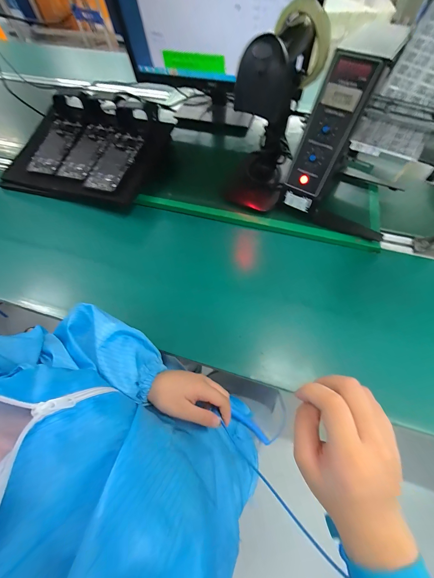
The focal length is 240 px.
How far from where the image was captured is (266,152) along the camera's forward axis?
47.8 cm

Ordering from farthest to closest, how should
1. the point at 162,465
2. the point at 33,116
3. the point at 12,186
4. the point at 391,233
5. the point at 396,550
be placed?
the point at 33,116
the point at 12,186
the point at 391,233
the point at 162,465
the point at 396,550

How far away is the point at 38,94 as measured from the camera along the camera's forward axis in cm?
76.5

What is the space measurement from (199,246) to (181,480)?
36.5cm

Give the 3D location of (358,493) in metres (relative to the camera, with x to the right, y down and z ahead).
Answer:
(0.089, 0.128, 0.148)

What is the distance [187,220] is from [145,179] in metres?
0.160

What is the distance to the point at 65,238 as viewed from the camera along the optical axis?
18.50 inches

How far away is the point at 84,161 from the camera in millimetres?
487

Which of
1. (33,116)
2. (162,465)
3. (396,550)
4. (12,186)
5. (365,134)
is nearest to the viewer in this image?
(396,550)

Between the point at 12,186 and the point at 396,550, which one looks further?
the point at 12,186

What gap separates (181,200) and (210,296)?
0.722ft

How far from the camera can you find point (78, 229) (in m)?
0.476

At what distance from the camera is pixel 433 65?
350 mm

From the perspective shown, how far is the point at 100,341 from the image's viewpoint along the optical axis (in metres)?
0.298

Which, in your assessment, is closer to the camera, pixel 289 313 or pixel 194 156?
pixel 289 313

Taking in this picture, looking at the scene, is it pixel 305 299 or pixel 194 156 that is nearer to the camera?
pixel 305 299

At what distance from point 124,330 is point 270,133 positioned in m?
0.453

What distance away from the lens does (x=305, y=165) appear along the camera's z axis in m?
0.404

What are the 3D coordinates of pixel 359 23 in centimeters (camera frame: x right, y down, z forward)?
(57.1, -106.7, 94.9)

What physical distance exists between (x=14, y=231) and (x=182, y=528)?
1.885 feet

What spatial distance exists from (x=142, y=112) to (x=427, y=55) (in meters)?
0.495

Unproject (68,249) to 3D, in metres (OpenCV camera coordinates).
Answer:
(-0.290, -0.078, 0.464)

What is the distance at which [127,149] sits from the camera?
0.491 metres
